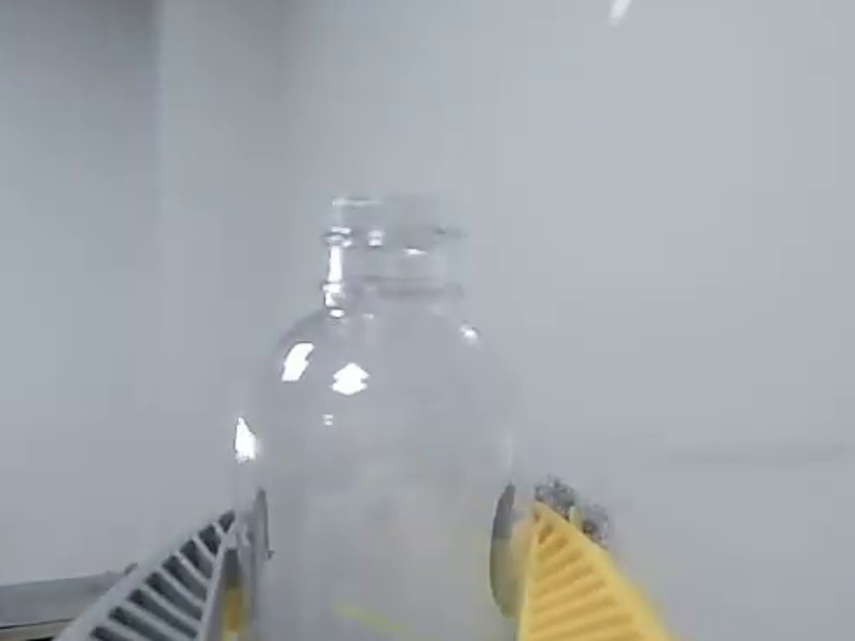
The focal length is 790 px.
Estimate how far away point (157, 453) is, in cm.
217.4
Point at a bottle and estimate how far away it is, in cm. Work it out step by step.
Pixel: (375, 436)
Endpoints: (238, 502), (511, 497)
Span in pixels = √((511 − 238)² + (502 − 497)²) = 273 px
Real span ≈ 4.6 cm
Depth = focal length × real span / span in pixels = 790 × 4.6 / 273 = 13.3 cm
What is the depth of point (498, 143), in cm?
139.1
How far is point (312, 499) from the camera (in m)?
0.128
